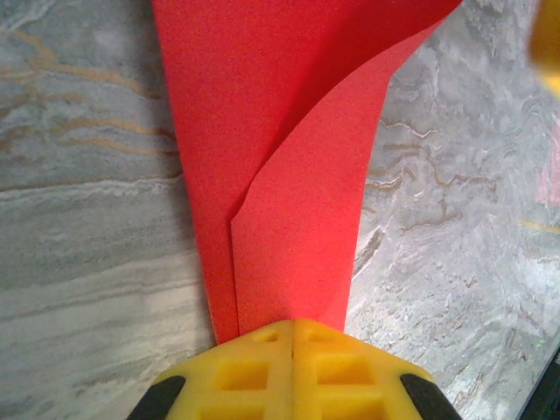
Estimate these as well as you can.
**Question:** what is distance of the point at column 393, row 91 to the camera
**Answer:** Its depth is about 11.1 centimetres.

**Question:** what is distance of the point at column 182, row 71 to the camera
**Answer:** Its depth is about 6.4 centimetres.

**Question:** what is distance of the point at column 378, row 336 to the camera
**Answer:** Its depth is about 12.4 centimetres.

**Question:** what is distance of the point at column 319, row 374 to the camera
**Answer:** Its depth is about 7.1 centimetres.

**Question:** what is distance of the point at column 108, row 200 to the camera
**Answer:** Its depth is about 6.2 centimetres.

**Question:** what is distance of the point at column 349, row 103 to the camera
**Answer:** Its depth is about 9.2 centimetres.

